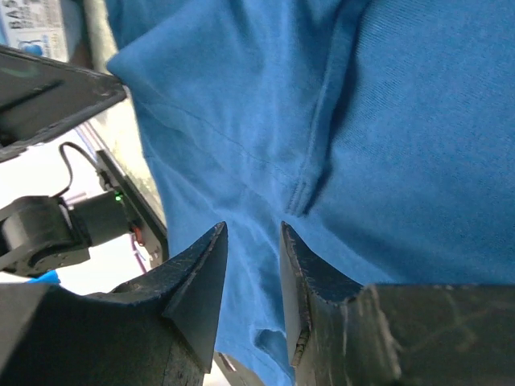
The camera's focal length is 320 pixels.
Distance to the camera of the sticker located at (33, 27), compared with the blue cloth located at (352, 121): farther.
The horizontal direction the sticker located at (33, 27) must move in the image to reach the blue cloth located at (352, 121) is right.
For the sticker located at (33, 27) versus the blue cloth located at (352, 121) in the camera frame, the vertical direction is up.
